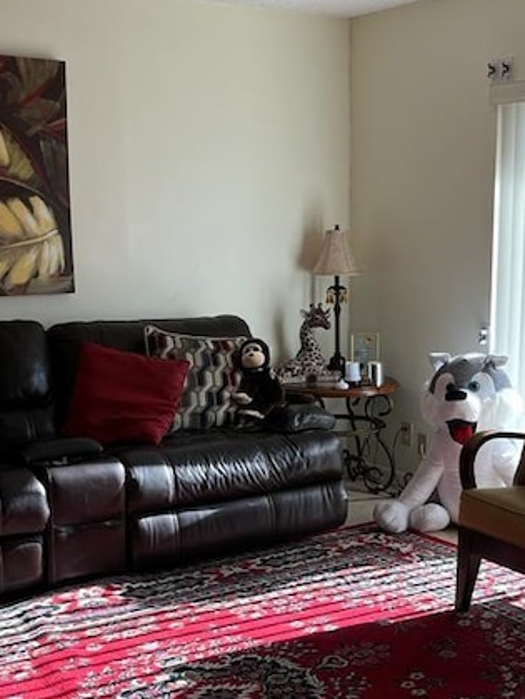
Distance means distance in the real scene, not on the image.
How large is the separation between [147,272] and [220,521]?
1507 mm

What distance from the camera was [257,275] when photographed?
5787 millimetres

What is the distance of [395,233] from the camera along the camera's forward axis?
5772 mm

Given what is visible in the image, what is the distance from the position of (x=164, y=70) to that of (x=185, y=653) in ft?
9.81

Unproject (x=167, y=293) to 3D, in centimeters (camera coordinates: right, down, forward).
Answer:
(-47, -28, 552)

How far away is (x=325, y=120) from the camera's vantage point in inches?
235

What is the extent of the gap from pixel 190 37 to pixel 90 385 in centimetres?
188

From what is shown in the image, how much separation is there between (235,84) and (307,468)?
211 centimetres

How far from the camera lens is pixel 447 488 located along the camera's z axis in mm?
5049

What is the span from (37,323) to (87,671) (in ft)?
6.34

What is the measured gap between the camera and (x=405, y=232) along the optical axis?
18.7ft

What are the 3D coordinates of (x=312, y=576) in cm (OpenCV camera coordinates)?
(20, 92, 434)

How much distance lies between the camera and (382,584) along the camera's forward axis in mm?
4236

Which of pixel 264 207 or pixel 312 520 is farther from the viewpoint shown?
pixel 264 207

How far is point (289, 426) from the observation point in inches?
189

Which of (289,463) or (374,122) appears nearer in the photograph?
(289,463)

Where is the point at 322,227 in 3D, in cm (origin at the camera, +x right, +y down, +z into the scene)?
(33, -67, 601)

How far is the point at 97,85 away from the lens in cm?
520

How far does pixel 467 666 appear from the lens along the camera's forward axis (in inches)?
135

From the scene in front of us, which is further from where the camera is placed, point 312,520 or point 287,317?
point 287,317

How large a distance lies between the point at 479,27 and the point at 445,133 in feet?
1.73
